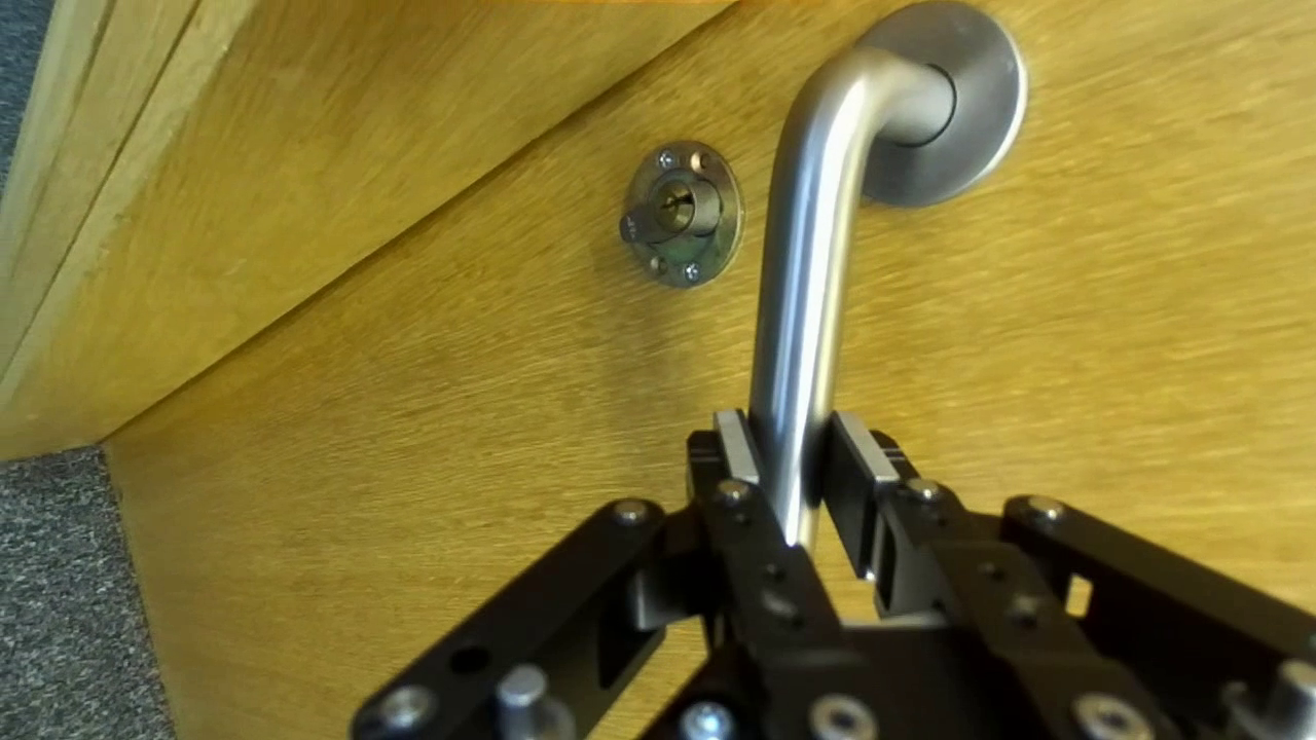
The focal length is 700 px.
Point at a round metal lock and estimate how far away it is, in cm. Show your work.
Position in the image: (683, 219)
Endpoints: (666, 284), (702, 144)
Apparent size = sqrt((702 - 666)**2 + (284 - 144)**2) = 145 px
True size ~ 4.8 cm
Depth = focal length * true size / apparent size = 700 * 4.8 / 145 = 23.2 cm
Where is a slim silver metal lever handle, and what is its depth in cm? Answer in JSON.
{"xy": [884, 99], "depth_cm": 15.2}
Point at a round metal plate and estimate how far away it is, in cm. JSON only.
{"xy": [939, 34], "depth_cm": 17.5}
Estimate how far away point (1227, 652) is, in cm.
9.0
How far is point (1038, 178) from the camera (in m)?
0.170
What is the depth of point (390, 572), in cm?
42.2
